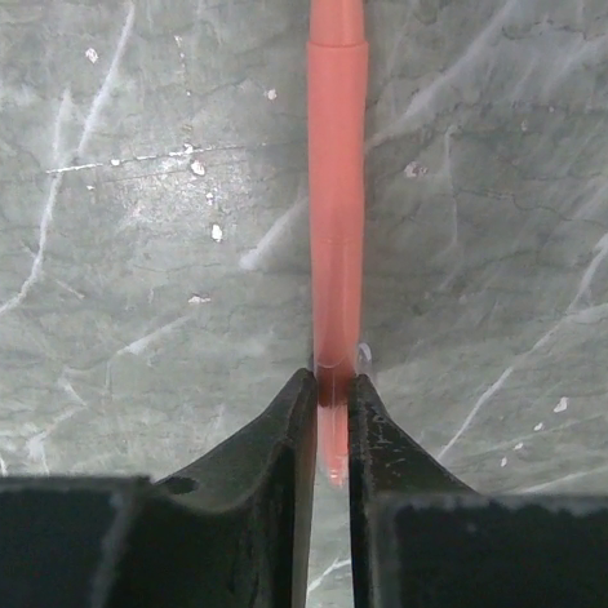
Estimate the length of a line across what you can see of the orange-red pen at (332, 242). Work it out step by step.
Actual size ≈ 1.1 cm
Edges: (311, 242), (363, 242)
Apparent size = 363 − 311 = 52 px
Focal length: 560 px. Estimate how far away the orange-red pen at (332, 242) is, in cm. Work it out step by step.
Distance = focal length × actual size ÷ apparent size = 560 × 1.1 ÷ 52 = 11.8 cm
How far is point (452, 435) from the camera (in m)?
0.17
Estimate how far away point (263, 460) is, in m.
0.08
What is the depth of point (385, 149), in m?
0.12
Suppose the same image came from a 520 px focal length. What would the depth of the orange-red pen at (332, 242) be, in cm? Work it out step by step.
Distance = focal length × actual size ÷ apparent size = 520 × 1.1 ÷ 52 = 11.0 cm
